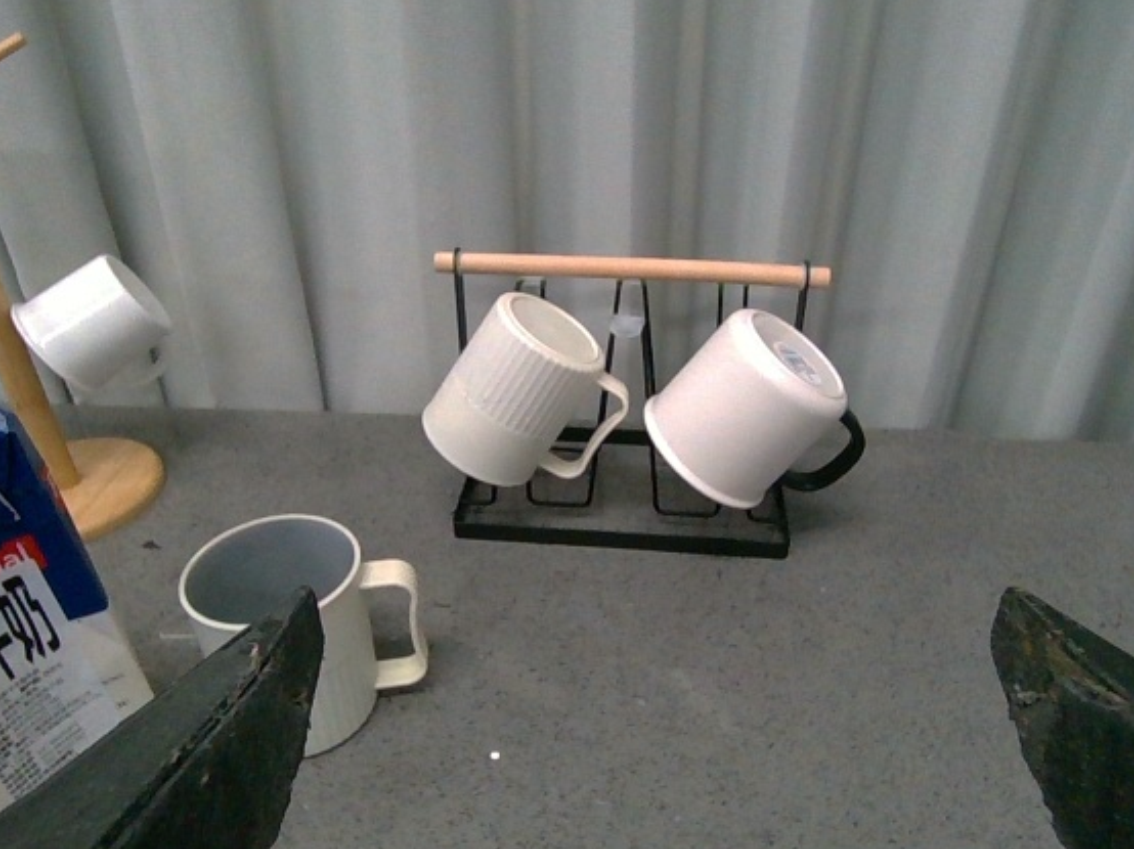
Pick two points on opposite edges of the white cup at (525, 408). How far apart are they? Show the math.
Real span ≈ 11.6 cm
Edges: (477, 479), (582, 325)
Apparent span = sqrt((582 - 477)^2 + (479 - 325)^2) = 186 px
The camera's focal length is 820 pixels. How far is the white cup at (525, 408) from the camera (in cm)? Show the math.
Distance from the camera = focal length * real span / apparent span = 820 * 11.6 / 186 = 51.1 cm
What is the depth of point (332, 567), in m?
0.42
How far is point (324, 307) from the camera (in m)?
0.68
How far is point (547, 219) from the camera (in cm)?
63.9
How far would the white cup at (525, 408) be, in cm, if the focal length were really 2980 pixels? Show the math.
Distance from the camera = focal length * real span / apparent span = 2980 * 11.6 / 186 = 185.8 cm
